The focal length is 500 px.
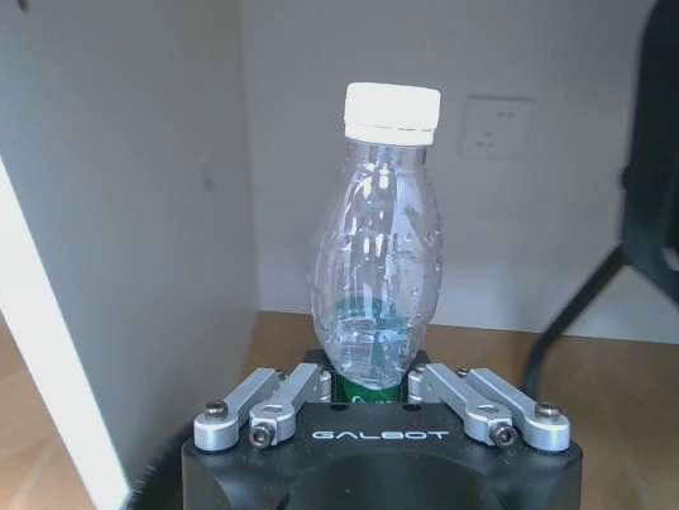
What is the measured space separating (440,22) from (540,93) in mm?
164

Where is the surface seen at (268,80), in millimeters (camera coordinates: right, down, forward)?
(-96, -236, 663)

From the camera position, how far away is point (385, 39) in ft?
2.060

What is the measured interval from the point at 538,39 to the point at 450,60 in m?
0.111

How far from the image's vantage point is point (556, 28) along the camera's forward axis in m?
0.612

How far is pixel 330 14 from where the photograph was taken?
61.9 cm

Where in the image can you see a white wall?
[535, 192]

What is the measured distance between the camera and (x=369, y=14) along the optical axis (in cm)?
61.5

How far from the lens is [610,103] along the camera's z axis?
0.652 m

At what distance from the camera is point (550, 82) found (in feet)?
2.111

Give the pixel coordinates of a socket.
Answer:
(496,128)

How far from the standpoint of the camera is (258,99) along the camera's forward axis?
2.221ft

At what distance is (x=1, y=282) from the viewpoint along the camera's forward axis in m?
0.280

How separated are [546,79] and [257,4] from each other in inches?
15.23

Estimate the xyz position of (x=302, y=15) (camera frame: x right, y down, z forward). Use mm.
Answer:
(-47, -305, 622)
